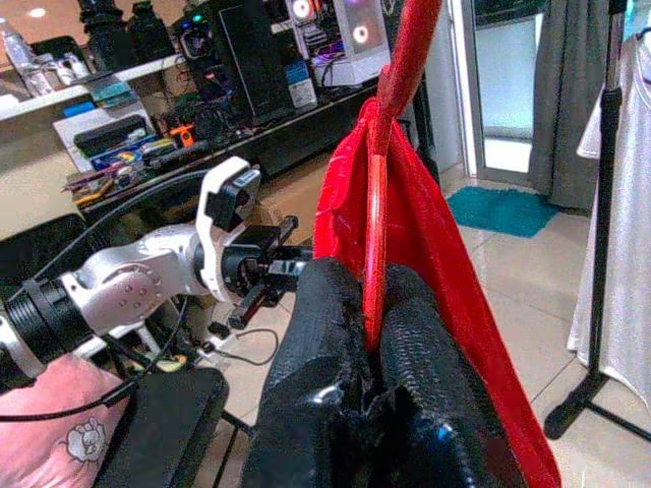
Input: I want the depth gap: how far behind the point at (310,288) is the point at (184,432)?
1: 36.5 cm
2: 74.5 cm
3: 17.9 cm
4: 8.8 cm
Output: 2
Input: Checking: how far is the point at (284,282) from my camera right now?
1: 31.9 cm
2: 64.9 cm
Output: 1
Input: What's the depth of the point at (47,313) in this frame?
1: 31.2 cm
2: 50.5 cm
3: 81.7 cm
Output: 1
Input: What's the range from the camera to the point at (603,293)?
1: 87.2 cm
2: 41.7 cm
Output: 1
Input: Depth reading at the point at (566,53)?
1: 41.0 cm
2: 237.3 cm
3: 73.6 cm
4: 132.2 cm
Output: 4
